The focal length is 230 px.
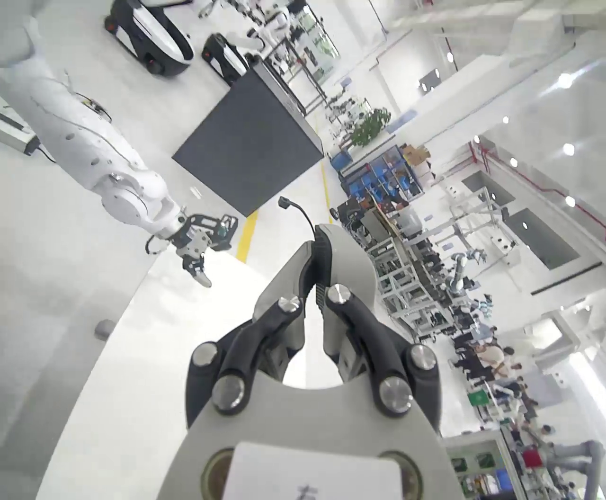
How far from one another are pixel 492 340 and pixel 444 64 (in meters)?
8.059

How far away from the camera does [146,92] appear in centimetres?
191.0

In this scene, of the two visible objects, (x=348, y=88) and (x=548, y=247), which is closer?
(x=548, y=247)

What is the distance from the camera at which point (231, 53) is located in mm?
3078

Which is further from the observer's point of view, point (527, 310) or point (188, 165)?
point (527, 310)

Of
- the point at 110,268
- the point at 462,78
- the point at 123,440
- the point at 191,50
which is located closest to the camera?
the point at 123,440

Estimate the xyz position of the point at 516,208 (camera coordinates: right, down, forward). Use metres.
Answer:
(5.754, -0.779, 5.936)

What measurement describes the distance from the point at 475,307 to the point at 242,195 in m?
4.610

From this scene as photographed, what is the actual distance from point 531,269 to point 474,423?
13.879 ft

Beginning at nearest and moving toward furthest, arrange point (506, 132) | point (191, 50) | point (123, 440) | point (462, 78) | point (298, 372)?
point (123, 440), point (298, 372), point (191, 50), point (462, 78), point (506, 132)

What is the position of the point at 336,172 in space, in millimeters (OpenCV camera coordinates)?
(954, -2066, 7184)

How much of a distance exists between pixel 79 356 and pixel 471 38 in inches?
355.42

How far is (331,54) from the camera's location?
6083 millimetres

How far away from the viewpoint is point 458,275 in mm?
3918

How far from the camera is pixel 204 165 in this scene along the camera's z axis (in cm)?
175.3

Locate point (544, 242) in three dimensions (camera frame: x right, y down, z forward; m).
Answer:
(6.246, 0.170, 5.579)

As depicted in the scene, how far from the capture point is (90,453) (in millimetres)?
300

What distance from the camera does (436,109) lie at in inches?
212.47

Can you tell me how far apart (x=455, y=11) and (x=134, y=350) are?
872.0cm

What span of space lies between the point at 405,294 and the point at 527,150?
518.1 cm

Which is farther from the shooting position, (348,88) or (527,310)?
(348,88)

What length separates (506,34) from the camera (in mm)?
4668

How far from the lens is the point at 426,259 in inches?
191.82
